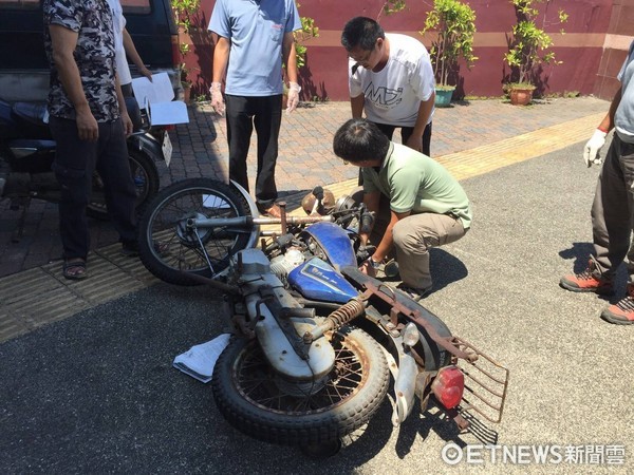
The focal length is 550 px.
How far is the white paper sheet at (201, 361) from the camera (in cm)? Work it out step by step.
Edge pixels: (227, 333), (203, 383)
Real size: about 29.9 cm
Size in pixels = sqrt((227 - 203)^2 + (383 - 333)^2) = 55 px
Distance = focal length * real size / size in pixels = 550 * 29.9 / 55 = 299.0 cm
